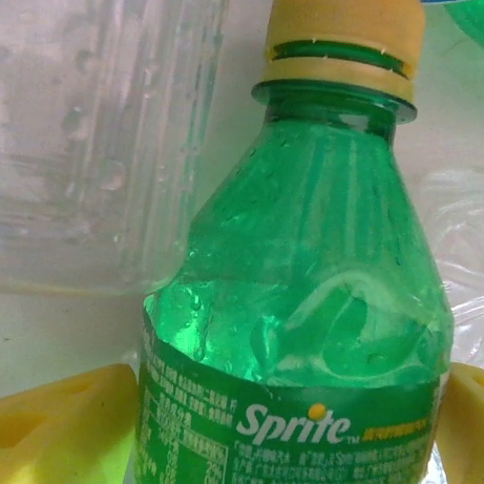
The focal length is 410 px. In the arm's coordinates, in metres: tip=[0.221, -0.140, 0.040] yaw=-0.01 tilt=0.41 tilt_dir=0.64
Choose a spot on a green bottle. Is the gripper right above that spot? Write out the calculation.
Green bottle: at (297, 346)
Spot straight below the gripper: (282, 385)
Offset right in the image ≈ -0.006 m (measured in the arm's xy plane; from this camera angle, the point appears right of the landing spot)
Offset up in the image ≈ 0.024 m
Image right, in the arm's axes = (cos(yaw), sin(yaw)) = (cos(-0.01), sin(-0.01)) = (1.000, -0.010)
Image up, in the arm's axes = (-sin(yaw), cos(yaw)) = (0.010, 1.000)
Move = offset right × image right + offset up × image up = -0.006 × (1.000, -0.010) + 0.024 × (0.010, 1.000) = (-0.006, 0.024) m
New position = tip + move = (0.221, -0.140) + (-0.006, 0.024) = (0.215, -0.116) m
Length of the move = √((-0.006)² + 0.024²) = 0.025 m
Lined up (within 0.02 m)? 0.025 ≥ 0.02, so no
